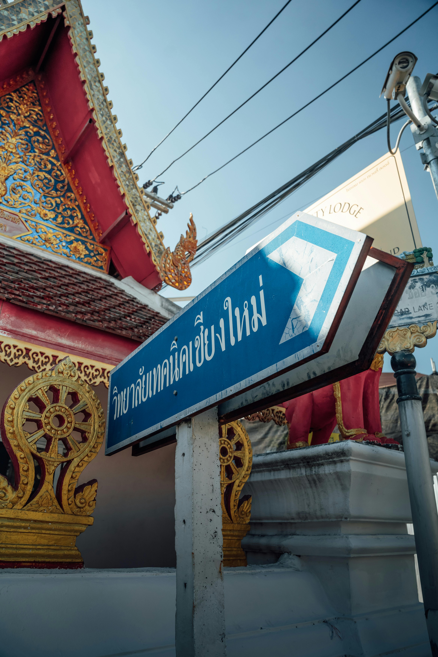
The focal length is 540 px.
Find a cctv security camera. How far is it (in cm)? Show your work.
Position in the image: (398, 75)
Opposite edges: (387, 100), (410, 52)
Size in pixels = √((410 − 387)² + (100 − 52)²) = 53 px
Real size ≈ 25.5 cm
Depth = focal length × real size / size in pixels = 540 × 25.5 / 53 = 259.8 cm
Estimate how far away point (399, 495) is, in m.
1.847
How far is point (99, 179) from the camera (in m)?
3.463
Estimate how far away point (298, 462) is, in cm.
182.5
